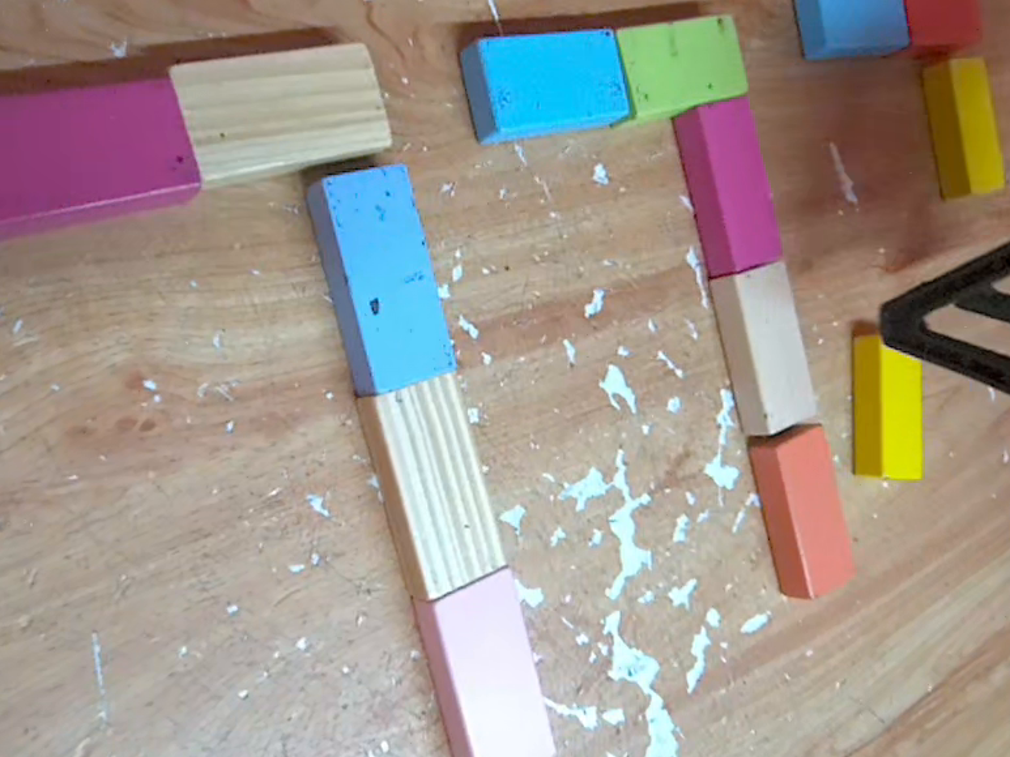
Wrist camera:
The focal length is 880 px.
1. Width of the blue block at pixel (363,213) please.
Around 3.2 centimeters, I'd say.
2. How much distance separates the camera from the magenta block at pixel (59,158)?
Looks like 21.4 centimeters.
3. Could you tell me how far apart the blue block at pixel (363,213) and the magenta block at pixel (59,158) really are?
That's roughly 8.1 centimeters.
